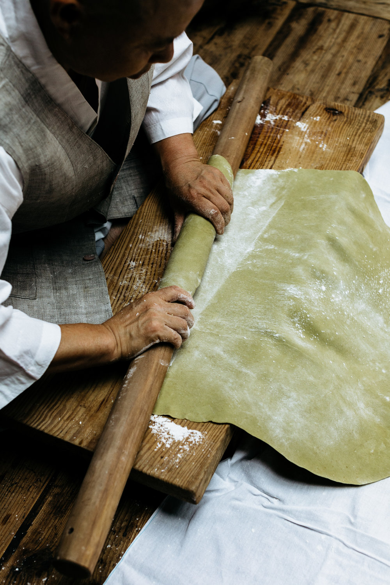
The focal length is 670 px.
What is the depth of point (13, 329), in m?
0.987
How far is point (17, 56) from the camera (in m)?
0.965
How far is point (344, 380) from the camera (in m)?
1.170
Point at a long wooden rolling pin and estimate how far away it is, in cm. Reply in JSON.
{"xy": [146, 376], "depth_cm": 107.7}
